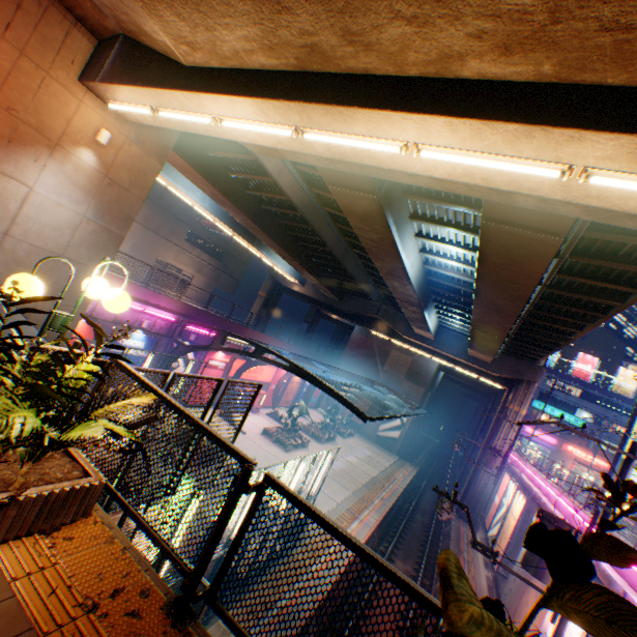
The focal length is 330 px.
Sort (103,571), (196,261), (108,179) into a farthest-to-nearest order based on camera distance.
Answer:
(196,261)
(108,179)
(103,571)

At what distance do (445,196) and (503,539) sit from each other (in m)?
20.1

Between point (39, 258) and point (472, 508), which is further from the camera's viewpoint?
point (472, 508)

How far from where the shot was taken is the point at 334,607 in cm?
1411

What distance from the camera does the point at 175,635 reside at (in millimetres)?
2520

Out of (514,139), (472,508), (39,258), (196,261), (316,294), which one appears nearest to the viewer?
(514,139)

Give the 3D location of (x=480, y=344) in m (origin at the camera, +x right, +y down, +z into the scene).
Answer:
(12.56, 2.00, 25.55)

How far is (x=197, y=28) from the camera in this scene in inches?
250

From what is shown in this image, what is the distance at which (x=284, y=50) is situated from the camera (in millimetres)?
5854

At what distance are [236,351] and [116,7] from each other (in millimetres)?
13896

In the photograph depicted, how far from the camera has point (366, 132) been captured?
232 inches

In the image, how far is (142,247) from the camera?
39.0 metres

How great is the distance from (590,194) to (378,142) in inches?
134

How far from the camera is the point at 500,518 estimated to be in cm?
2227

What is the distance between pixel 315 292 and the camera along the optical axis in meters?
40.1

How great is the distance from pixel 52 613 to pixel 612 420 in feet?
230

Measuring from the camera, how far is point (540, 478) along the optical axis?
21.6 m

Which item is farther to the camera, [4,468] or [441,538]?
[441,538]

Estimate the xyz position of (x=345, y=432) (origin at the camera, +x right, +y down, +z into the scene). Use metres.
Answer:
(3.11, 12.95, 37.63)

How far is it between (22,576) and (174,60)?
32.2ft

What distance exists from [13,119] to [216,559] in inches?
509

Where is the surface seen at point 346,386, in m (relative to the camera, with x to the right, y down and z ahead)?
(1.75, 4.21, 20.40)

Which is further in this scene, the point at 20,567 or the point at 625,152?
the point at 625,152
